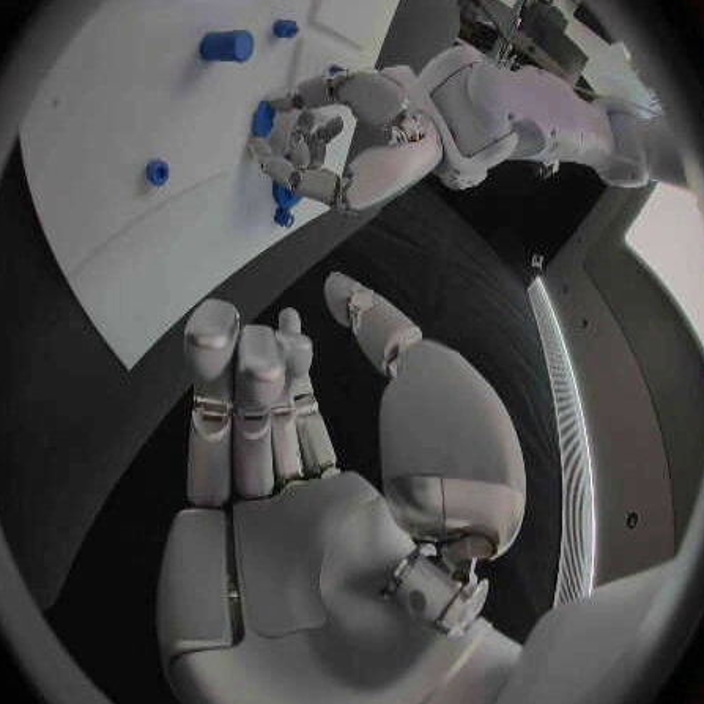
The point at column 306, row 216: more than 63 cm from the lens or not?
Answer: nope
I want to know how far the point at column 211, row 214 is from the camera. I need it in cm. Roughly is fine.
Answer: 15 cm
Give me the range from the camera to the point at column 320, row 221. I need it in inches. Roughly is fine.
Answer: 16 in
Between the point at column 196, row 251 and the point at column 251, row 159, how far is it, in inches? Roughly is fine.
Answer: 3 in
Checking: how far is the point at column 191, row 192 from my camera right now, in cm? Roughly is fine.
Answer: 12 cm
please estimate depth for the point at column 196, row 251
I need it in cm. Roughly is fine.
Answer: 16 cm
